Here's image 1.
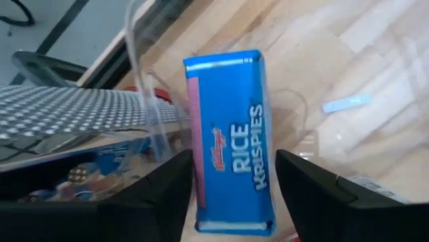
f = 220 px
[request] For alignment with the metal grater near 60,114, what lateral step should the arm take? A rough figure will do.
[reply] 78 mm to the left
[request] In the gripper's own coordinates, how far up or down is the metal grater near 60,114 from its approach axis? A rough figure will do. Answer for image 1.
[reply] 27 mm up
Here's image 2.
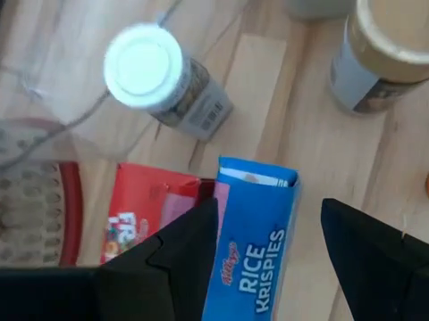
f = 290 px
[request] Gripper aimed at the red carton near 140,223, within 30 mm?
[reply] nope
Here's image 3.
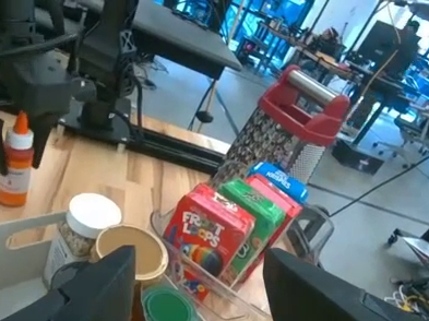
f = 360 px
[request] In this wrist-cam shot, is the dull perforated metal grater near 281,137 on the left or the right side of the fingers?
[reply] right
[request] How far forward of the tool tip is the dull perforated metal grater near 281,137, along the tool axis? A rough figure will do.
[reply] roughly 401 mm
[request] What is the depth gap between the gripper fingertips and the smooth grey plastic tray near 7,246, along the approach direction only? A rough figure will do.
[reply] roughly 175 mm
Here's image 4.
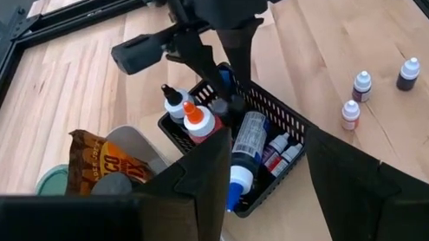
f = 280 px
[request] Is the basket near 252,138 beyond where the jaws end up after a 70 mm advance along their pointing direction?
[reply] yep
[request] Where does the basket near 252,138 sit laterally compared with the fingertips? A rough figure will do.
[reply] 3 mm to the left
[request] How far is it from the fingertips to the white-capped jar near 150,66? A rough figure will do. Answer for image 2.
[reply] roughly 99 mm
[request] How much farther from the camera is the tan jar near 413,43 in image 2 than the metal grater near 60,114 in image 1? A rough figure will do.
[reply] 34 mm
